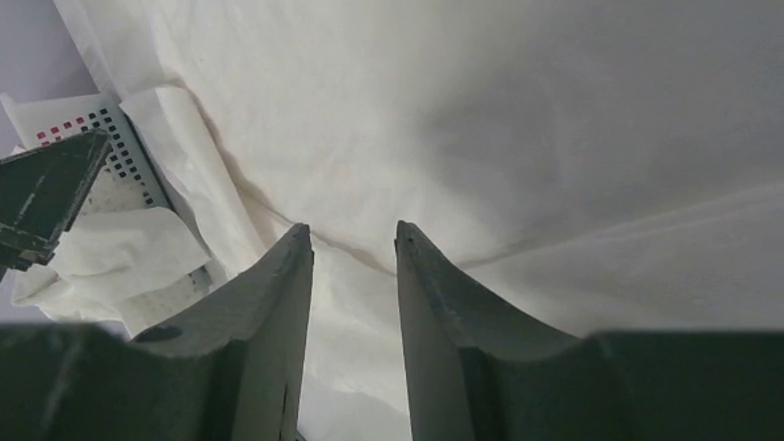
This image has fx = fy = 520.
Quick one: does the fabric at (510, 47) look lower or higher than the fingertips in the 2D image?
higher
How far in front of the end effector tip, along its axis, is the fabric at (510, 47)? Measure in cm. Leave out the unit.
1.4
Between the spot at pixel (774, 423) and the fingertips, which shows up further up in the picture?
the fingertips
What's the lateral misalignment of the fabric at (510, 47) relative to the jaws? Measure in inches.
right by 1.4
